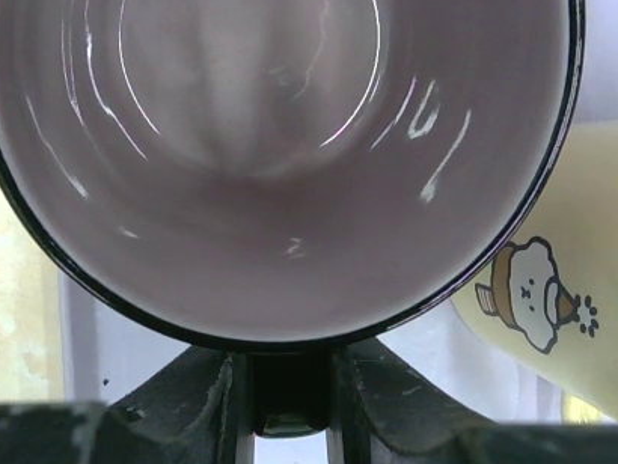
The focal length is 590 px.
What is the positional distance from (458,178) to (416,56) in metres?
0.030

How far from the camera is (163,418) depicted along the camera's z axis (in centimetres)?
7.5

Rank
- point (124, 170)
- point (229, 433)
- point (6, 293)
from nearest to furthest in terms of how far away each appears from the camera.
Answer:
point (229, 433) → point (124, 170) → point (6, 293)

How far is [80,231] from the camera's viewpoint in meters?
0.094

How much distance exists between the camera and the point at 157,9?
0.400 feet

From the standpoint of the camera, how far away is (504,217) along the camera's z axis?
0.329 ft

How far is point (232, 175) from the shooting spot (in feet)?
0.422

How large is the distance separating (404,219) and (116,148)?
0.187ft

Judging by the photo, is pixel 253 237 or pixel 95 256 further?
pixel 253 237

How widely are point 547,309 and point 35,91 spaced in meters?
0.120

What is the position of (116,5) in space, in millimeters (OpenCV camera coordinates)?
(-38, -45, 114)

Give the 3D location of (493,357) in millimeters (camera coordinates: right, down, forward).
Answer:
(63, 43, 205)

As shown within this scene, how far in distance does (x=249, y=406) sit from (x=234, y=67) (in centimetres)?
7.4

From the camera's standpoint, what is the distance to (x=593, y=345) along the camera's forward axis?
128mm

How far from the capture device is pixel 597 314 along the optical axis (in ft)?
0.412

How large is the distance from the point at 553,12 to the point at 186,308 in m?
0.077

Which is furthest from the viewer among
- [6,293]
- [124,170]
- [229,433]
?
[6,293]

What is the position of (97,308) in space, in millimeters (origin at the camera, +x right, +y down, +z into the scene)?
(-62, 22, 170)

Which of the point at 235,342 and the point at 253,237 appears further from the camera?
the point at 253,237

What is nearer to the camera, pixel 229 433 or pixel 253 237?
pixel 229 433

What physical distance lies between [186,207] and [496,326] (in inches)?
3.95

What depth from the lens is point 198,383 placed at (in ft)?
0.297

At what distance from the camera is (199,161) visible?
12.7cm
